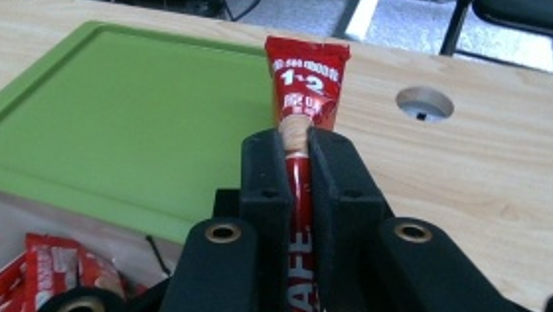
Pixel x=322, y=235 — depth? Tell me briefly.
It's about 0.082m away.

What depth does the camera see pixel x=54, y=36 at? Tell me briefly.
The depth is 0.474m.

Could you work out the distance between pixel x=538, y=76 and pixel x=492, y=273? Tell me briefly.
The distance is about 0.244m.

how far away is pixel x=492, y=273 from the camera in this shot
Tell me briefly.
The camera is 0.278m from pixel x=492, y=273.

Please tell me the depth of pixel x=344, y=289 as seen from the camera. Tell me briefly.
Approximately 0.080m.

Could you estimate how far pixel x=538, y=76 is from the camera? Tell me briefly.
It's about 0.428m away.

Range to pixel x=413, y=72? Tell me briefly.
About 0.431m.

